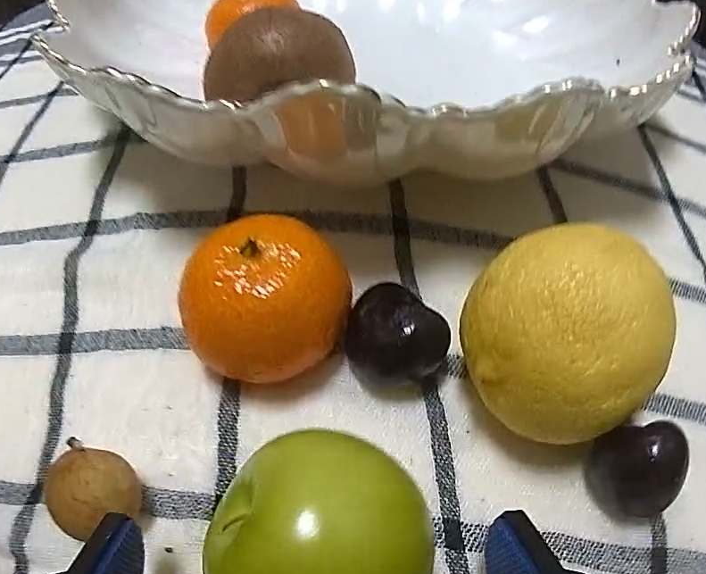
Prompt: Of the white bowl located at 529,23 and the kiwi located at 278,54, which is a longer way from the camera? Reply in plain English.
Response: The white bowl is more distant.

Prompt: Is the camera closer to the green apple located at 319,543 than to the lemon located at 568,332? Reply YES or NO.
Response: YES

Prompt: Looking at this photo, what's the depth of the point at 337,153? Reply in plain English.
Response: Around 0.149m.

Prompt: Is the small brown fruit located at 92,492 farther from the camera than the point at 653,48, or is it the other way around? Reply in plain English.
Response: The point at 653,48 is the farther one.

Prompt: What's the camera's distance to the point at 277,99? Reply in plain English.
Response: Approximately 0.129m.

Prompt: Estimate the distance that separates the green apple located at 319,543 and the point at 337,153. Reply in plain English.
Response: Approximately 0.102m.

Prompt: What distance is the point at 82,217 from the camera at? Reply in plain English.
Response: Roughly 0.201m.

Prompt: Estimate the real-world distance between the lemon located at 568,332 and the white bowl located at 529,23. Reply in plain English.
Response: Looks like 0.225m.

